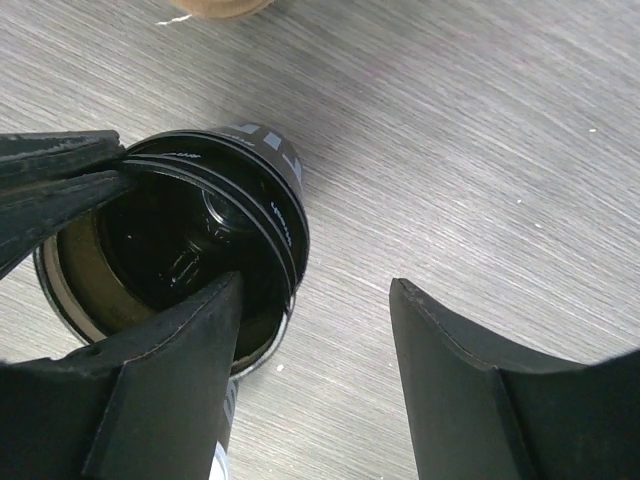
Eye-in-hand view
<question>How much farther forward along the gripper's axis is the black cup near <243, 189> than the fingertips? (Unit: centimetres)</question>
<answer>1.3</answer>
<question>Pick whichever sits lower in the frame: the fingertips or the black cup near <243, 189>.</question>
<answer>the fingertips</answer>
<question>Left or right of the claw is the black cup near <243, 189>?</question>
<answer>left</answer>
